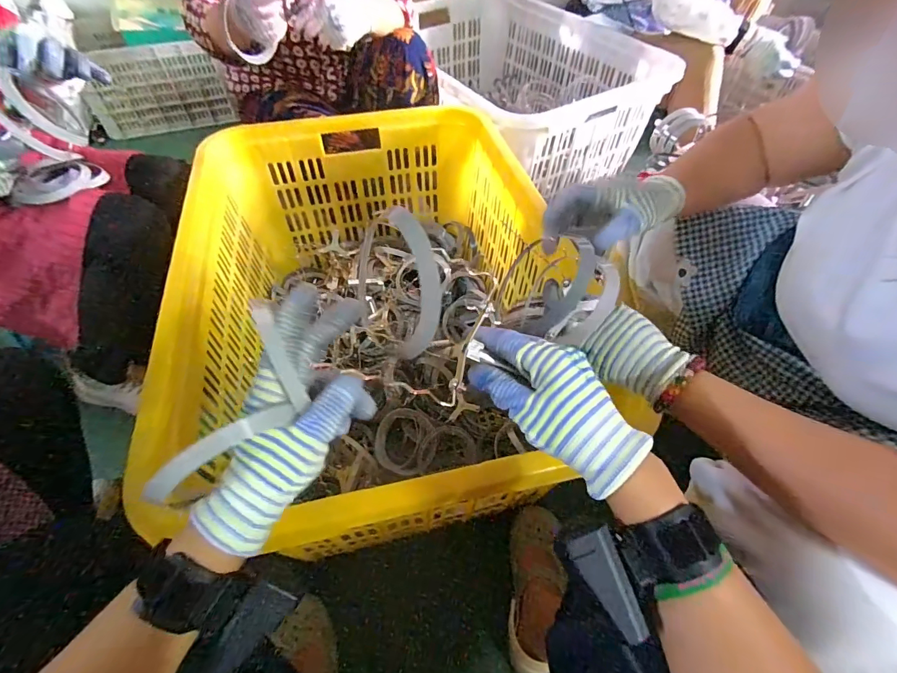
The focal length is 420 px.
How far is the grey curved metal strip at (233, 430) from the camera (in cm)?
25.6
